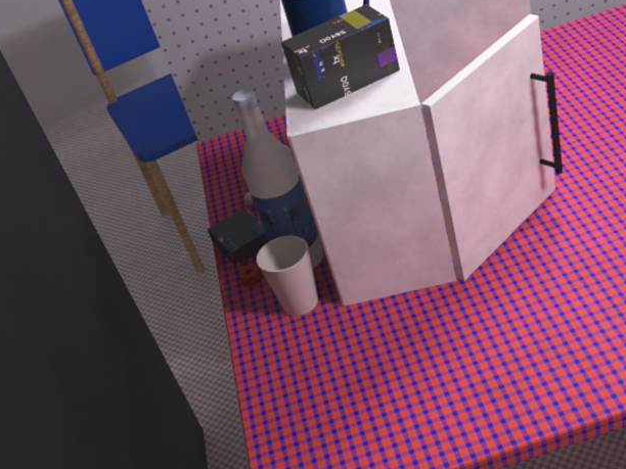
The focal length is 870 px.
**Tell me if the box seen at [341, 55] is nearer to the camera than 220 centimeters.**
Yep.

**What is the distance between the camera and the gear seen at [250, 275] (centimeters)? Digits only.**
133

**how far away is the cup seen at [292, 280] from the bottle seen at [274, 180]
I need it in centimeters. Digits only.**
14

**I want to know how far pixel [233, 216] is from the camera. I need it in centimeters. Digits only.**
144

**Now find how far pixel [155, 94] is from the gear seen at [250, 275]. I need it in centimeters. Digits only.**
150

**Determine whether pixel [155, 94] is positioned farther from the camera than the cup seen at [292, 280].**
Yep.

